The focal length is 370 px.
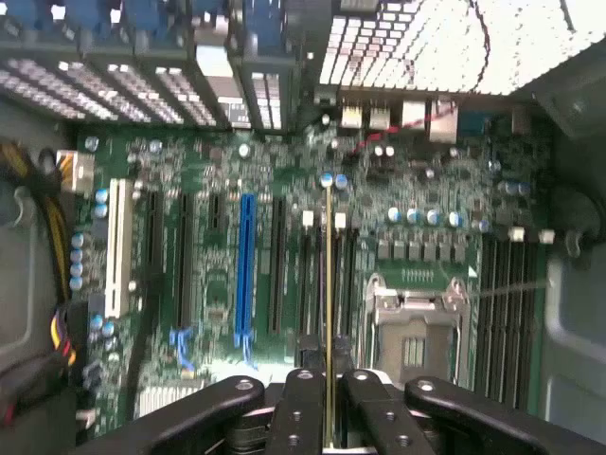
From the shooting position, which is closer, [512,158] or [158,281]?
[158,281]

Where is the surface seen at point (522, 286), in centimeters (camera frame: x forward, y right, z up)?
(25.6, 15.2, -3.8)

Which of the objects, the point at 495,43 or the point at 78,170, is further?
the point at 78,170

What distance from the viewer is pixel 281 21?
0.13 meters

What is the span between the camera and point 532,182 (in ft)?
0.85

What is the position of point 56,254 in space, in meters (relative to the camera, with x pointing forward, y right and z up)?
(0.235, -0.157, -0.014)

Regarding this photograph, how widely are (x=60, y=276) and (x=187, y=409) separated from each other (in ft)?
0.66

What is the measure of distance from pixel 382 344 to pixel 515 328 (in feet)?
0.31

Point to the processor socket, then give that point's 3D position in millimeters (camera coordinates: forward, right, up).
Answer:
(417, 318), at (253, 78, -59)

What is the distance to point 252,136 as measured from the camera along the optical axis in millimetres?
251

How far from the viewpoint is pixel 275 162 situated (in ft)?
0.83

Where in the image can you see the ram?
(329,283)

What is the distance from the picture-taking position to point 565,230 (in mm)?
245

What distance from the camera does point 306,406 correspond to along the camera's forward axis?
9.0cm

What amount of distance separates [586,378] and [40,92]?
0.35m

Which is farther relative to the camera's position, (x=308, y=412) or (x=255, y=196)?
(x=255, y=196)

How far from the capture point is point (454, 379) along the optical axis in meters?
0.25

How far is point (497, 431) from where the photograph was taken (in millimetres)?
82

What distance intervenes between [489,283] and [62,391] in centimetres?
27.7
